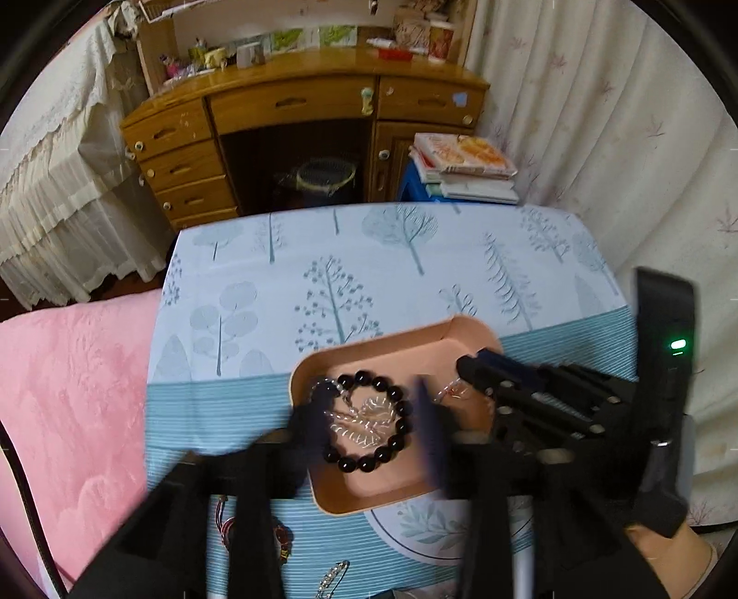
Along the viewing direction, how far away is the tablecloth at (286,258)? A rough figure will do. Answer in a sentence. From where the picture was taken, the tablecloth at (286,258) is about 12in away.
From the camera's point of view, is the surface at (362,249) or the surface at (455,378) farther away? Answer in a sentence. Out of the surface at (455,378) and the surface at (362,249), the one further from the camera is the surface at (362,249).
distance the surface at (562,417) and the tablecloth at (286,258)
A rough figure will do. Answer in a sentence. Measured in 3D, the distance from the surface at (562,417) to the tablecloth at (286,258) is 12in.
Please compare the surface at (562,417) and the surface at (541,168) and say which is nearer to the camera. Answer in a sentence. Between the surface at (562,417) and the surface at (541,168), the one that comes first in depth is the surface at (562,417).
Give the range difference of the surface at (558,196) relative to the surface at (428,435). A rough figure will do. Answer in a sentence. The distance from the camera to the surface at (558,196) exceeds that to the surface at (428,435) by 18in.
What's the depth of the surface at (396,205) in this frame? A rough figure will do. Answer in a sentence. The photo places the surface at (396,205) at a depth of 14in.
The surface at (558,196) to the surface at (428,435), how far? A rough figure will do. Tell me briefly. The surface at (558,196) and the surface at (428,435) are 28in apart.
